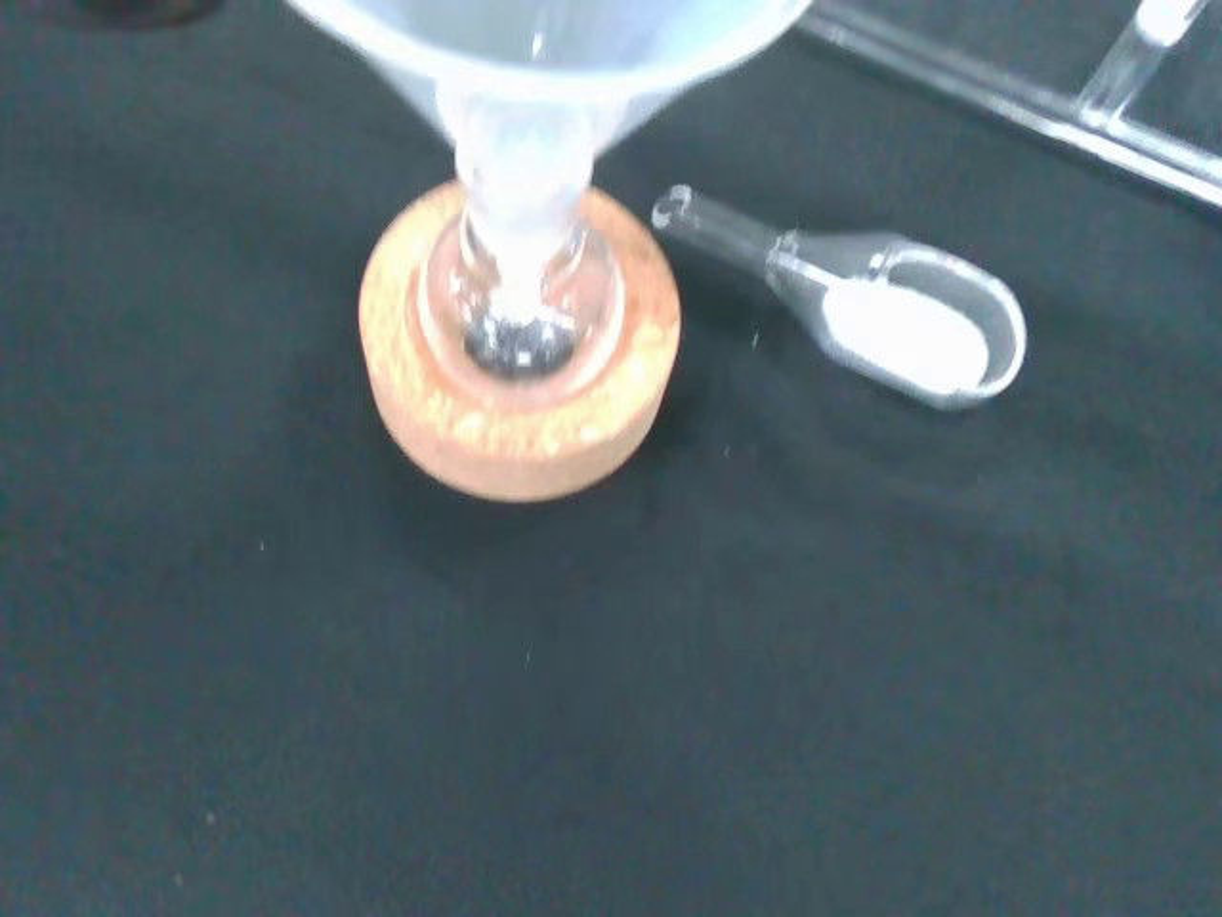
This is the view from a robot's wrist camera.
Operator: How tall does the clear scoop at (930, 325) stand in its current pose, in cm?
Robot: 2.4
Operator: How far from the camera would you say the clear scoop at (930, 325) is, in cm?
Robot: 32.2
